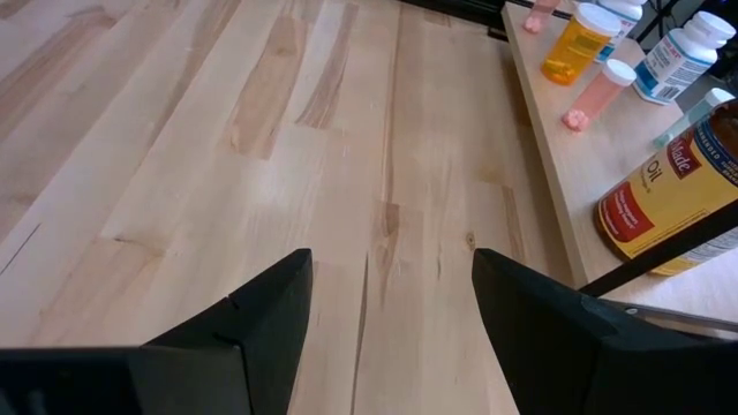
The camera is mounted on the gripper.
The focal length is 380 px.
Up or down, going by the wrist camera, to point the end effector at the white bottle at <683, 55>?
up

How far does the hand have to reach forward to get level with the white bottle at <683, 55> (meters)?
0.306

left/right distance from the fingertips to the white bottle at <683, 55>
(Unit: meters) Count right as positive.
+0.303

